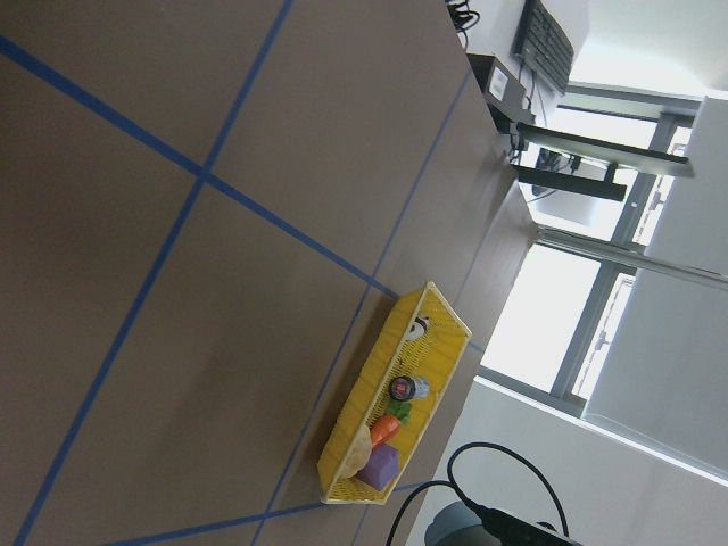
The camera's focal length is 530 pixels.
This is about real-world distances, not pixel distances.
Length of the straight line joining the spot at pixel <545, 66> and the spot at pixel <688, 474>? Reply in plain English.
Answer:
As the crow flies, the spot at pixel <545, 66> to the spot at pixel <688, 474> is 1769 mm.
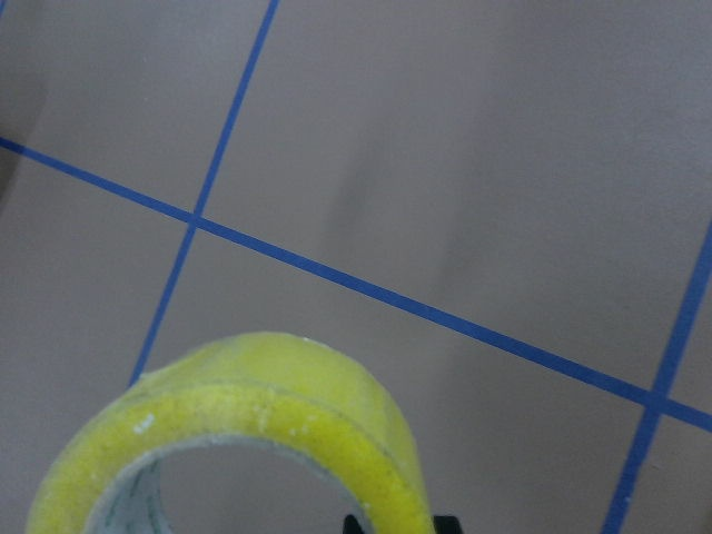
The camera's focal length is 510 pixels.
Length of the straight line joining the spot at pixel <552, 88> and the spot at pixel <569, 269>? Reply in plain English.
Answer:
As the crow flies, the spot at pixel <552, 88> to the spot at pixel <569, 269> is 137 mm.
